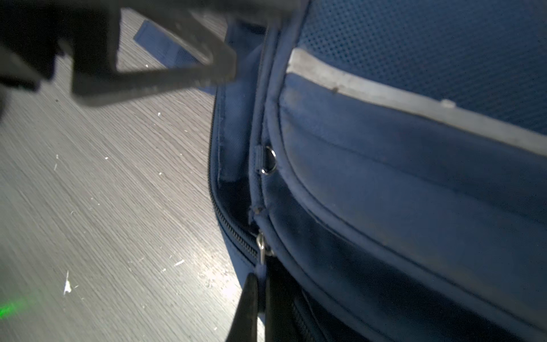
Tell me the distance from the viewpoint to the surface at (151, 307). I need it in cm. about 17.3 centimeters
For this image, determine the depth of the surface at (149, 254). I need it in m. about 0.180 meters
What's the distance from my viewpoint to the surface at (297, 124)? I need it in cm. about 7.6 centimeters
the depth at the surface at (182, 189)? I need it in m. about 0.182 meters
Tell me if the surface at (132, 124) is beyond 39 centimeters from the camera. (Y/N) N
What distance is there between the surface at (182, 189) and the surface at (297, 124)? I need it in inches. about 5.7 inches
